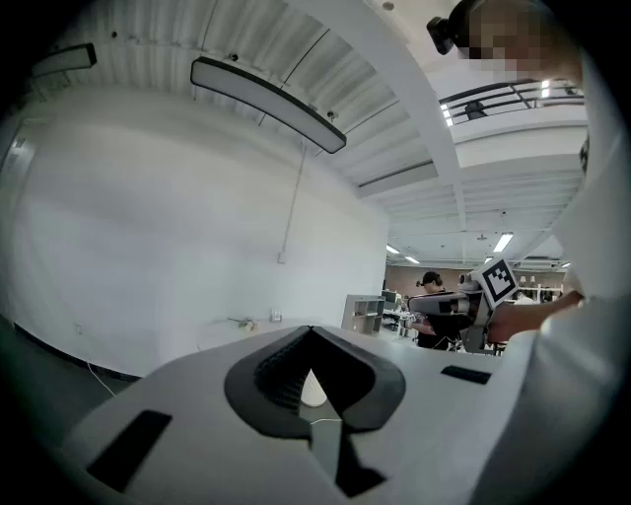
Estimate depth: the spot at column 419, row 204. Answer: 219.9 cm
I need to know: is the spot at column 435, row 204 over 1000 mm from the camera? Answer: yes
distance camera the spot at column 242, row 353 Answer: 6.7 cm
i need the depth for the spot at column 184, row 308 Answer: 85.5 cm
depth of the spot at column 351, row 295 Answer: 190.5 cm
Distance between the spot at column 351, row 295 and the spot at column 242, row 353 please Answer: 197.2 cm
